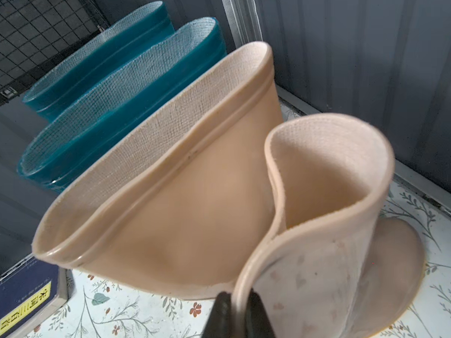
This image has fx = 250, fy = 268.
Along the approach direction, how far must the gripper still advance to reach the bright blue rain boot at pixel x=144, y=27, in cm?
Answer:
22.7
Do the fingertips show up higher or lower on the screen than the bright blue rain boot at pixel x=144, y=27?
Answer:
lower
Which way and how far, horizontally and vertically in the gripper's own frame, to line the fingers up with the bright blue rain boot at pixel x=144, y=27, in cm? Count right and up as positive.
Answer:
[-10.2, 9.0]
